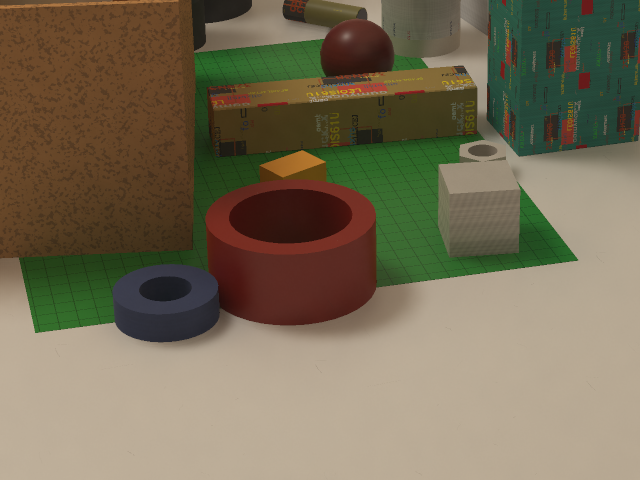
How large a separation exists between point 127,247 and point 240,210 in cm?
8.9

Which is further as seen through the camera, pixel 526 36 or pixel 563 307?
pixel 526 36

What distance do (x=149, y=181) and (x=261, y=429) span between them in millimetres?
235

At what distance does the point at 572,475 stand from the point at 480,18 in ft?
2.146

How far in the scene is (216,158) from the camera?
1395 mm

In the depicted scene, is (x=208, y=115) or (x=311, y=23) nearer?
(x=208, y=115)

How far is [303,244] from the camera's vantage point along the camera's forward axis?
1165 mm

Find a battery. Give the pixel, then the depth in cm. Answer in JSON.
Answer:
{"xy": [321, 12], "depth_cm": 161.4}

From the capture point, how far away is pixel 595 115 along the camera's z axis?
1.387m

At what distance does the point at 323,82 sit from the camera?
141.9cm

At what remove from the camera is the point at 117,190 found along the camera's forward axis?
124.6cm

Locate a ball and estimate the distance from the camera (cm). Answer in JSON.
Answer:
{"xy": [356, 49], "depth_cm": 146.0}

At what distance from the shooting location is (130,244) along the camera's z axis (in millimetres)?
1264

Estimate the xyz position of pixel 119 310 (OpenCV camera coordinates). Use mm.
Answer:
(-120, 42, 1168)

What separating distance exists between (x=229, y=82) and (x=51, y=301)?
36.4 cm

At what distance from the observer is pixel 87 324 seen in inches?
46.57

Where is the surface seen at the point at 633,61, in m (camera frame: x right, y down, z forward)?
(0.221, -0.126, 1.376)

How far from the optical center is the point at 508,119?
4.579 feet
